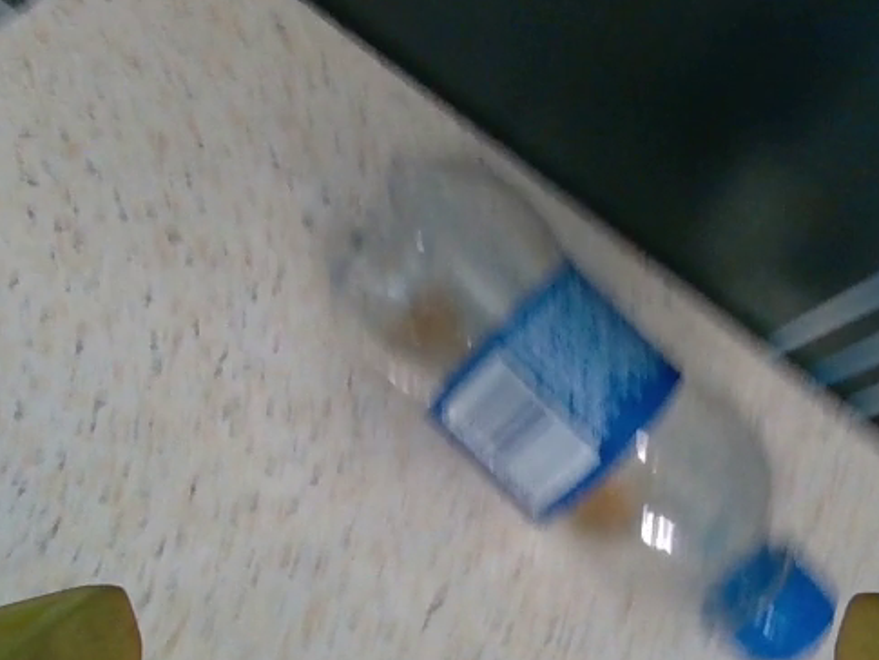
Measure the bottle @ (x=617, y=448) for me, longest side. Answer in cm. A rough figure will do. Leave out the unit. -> 17
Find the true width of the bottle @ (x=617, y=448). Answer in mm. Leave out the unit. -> 53
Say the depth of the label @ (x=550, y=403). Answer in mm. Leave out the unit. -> 169
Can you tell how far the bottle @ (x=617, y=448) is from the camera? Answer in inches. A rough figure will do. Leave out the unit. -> 7
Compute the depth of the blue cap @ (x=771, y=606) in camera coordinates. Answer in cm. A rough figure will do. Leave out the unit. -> 18
